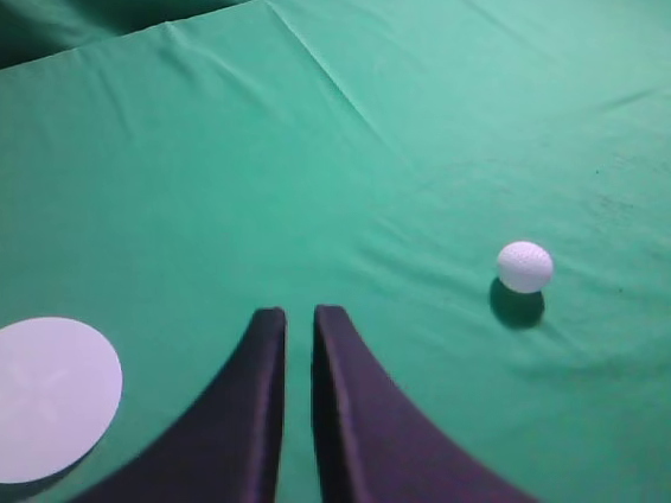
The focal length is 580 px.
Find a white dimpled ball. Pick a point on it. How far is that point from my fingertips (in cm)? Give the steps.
Where the fingertips would meet: at (302, 351), depth: about 12.0 cm
White dimpled ball: at (524, 262), depth: about 44.0 cm
Forward = object depth - fingertip depth = 44.0 - 12.0 = 32.0 cm
Right of the fingertips: about 17.2 cm
Down from the fingertips: about 1.7 cm
Total distance = sqrt(forward^2 + right^2 + down^2) = sqrt(32.0^2 + 17.2^2 + 1.7^2) = 36.4 cm
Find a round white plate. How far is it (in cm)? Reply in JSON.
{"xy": [29, 401], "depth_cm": 40.6}
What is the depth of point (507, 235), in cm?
49.2
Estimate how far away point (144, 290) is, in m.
0.469
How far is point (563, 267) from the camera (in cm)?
47.1
